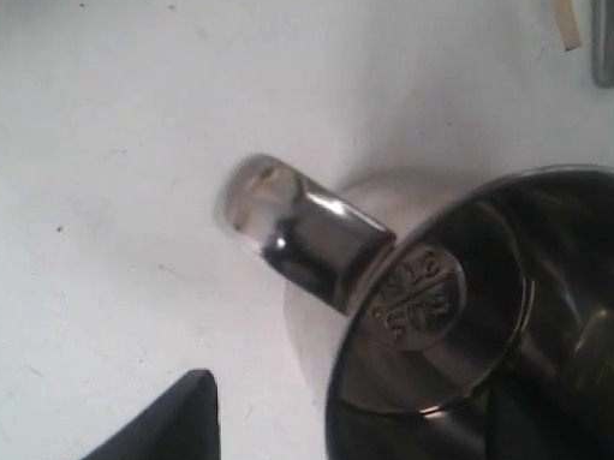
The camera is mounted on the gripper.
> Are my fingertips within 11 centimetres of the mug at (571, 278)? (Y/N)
Y
